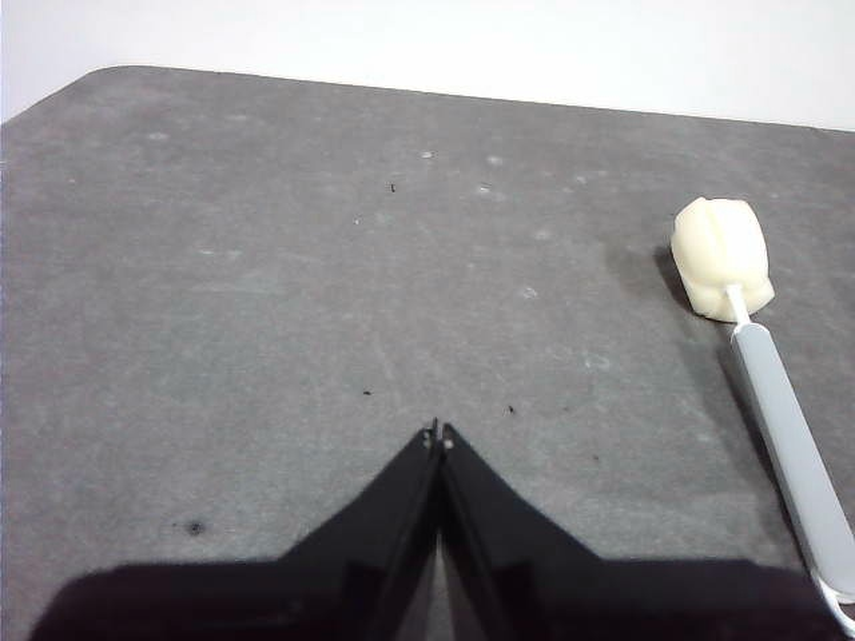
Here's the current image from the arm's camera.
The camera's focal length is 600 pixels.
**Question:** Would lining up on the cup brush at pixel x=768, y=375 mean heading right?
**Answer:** Yes

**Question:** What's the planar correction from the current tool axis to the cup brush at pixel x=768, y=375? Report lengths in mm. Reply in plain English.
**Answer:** It's 169 mm to the right and 64 mm down in the gripper's frame.

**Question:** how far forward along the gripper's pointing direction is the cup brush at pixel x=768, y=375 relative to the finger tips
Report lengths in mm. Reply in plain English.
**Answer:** About 168 mm.

